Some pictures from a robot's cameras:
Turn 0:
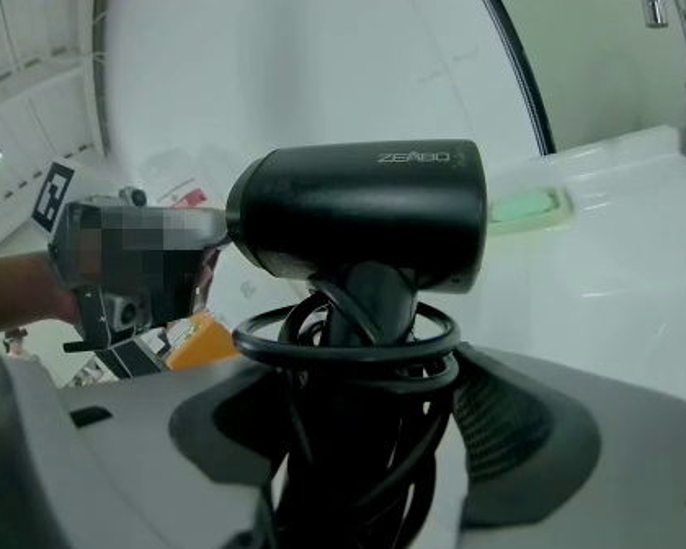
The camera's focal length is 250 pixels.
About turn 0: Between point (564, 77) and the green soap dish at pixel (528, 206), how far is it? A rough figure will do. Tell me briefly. Approximately 30 cm.
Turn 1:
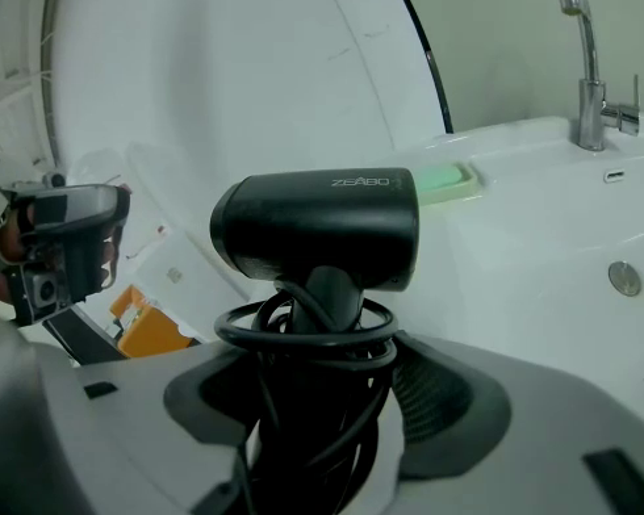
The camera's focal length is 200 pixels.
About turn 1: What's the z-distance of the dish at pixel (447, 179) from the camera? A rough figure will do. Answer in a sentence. I'd say 23 cm.
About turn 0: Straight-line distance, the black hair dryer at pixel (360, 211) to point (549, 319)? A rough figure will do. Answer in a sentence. That's roughly 25 cm.
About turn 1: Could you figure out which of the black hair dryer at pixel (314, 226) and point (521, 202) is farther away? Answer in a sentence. Point (521, 202) is the farther one.
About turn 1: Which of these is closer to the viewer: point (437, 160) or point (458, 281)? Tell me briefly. Point (458, 281), by the look of it.
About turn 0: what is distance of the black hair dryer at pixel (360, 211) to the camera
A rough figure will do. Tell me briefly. 10 cm.
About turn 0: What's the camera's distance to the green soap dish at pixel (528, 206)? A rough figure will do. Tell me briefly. 27 cm.
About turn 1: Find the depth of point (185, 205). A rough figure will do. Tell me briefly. Looks like 68 cm.
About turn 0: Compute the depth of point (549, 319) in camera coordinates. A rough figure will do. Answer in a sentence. Point (549, 319) sits about 21 cm away.
